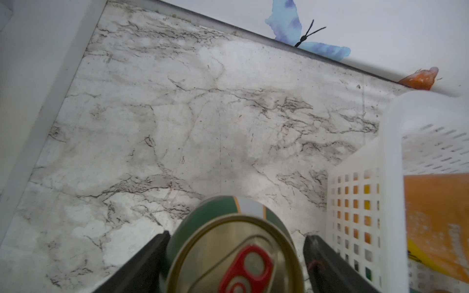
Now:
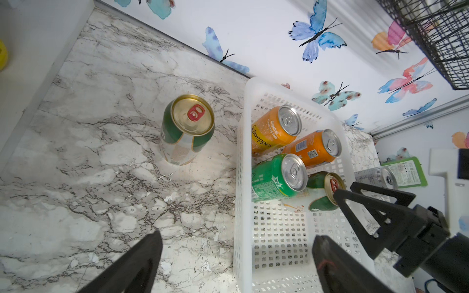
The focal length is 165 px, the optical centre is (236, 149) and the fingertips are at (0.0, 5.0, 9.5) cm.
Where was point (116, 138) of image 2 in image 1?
[127, 217]
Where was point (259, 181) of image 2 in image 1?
out of view
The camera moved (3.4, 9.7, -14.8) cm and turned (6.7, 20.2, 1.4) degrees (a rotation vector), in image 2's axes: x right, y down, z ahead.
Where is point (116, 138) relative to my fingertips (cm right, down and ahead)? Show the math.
Match in image 1: (127, 217)
Lens distortion: small
Corrected for the turn = (127, 217) rotated by (-6.7, -20.2, -1.4) degrees = (-1, 282)
Shift in y = 282 − 138 = 144 px
Pixels from centre = 282 − 149 = 133 px
Depth = (focal length × move down − pixels from centre × move ahead) ÷ shift = (165 × 9.7 − 133 × (-14.8)) ÷ 144 = (1600.5 − (-1968.4)) ÷ 144 = 3568.9 ÷ 144 = 24.8 cm
Right of the camera ≈ -18.2 cm
Down from the camera ≈ -1.6 cm
Offset = (right, down, depth) − fingertips = (-18.2, -1.6, 24.8) − (0.0, 5.0, 9.5) = (-18.2, -6.6, 15.3) cm
Would the fingertips close on that exact spot? no
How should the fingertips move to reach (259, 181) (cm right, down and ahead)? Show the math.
Match in image 1: out of view, so can't triangulate
Depth ≈ 26.0 cm
Right of the camera ≈ 3.6 cm
Down from the camera ≈ 4.7 cm
Offset = (right, down, depth) − fingertips = (3.6, 4.7, 26.0) − (0.0, 5.0, 9.5) = (3.6, -0.3, 16.5) cm
Would the fingertips close on that exact spot? no
